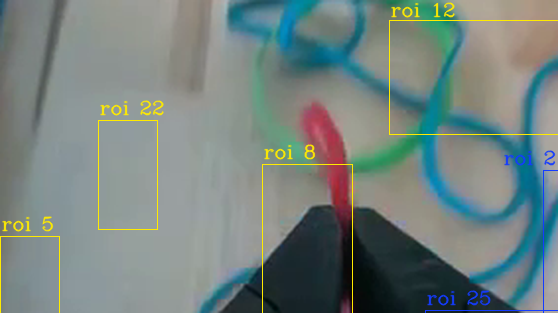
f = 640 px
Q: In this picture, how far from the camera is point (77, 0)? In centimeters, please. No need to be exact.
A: Approximately 19 cm
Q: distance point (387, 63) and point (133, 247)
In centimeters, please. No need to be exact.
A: Approximately 9 cm
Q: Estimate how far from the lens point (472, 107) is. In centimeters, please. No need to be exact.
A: Approximately 18 cm
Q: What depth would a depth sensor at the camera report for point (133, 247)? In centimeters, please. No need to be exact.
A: Approximately 16 cm
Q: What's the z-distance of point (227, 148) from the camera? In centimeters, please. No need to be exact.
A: Approximately 17 cm
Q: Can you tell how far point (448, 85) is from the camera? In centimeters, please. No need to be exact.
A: Approximately 18 cm
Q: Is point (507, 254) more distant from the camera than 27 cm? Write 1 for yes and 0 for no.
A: 0
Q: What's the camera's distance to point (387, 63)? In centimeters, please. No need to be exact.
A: Approximately 18 cm
